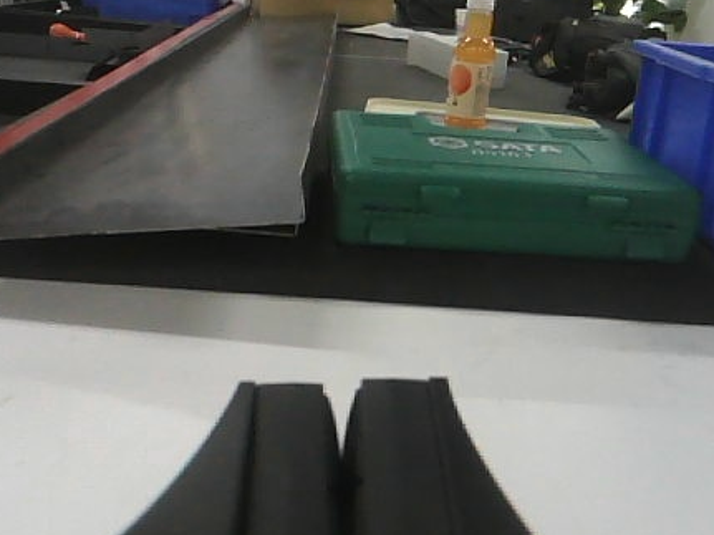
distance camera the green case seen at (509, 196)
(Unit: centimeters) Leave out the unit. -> 74.9
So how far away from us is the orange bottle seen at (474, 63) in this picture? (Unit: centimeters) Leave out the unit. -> 117.2
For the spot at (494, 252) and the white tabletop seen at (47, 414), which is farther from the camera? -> spot at (494, 252)
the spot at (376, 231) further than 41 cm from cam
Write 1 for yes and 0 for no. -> 1
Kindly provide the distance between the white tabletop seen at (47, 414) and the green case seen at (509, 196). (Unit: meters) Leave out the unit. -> 0.434
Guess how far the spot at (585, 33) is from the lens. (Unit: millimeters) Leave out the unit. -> 1893
